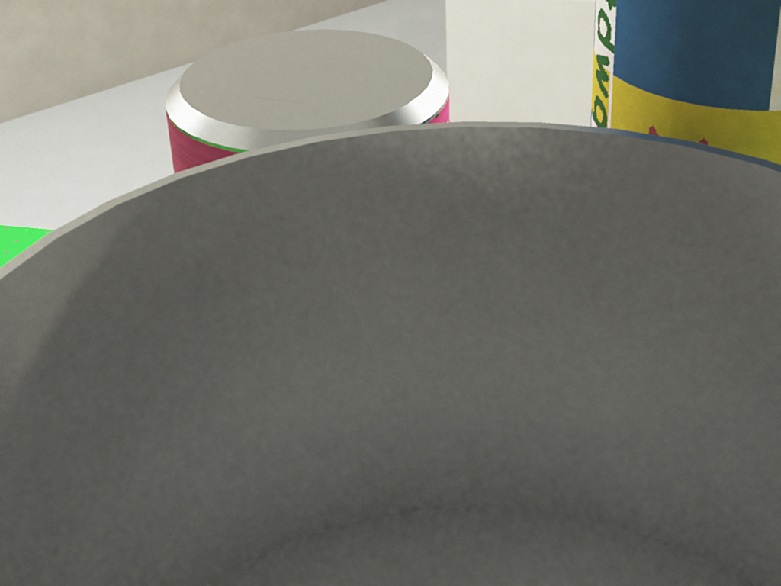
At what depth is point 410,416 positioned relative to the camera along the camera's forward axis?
0.363m

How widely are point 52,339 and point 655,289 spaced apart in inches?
5.46

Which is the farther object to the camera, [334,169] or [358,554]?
[358,554]

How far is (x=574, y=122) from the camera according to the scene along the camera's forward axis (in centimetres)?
261.3

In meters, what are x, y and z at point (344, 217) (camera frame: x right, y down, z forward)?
(-0.011, -0.018, 0.331)

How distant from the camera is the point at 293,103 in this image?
350 millimetres

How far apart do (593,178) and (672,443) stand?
0.237 feet

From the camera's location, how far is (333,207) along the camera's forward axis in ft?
1.078

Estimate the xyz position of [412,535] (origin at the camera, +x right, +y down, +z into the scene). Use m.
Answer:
(0.006, 0.064, 0.370)

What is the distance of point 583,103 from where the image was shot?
2589 mm

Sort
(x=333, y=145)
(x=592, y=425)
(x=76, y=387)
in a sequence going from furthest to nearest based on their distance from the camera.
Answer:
(x=592, y=425), (x=333, y=145), (x=76, y=387)

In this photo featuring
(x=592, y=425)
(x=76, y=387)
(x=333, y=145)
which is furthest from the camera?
(x=592, y=425)

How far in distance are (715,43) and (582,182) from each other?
0.141 feet

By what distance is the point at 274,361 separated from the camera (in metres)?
0.342

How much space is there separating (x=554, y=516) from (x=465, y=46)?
2271mm

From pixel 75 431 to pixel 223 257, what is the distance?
5.2 cm

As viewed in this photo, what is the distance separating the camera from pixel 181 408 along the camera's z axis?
12.99 inches

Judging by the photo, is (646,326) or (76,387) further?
(646,326)

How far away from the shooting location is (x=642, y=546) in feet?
1.191

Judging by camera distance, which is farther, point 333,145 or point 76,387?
point 333,145

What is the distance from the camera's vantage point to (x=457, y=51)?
8.511 ft

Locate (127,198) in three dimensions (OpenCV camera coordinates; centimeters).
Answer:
(-5.6, -2.0, 29.9)

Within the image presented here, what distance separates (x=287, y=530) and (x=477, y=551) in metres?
0.050
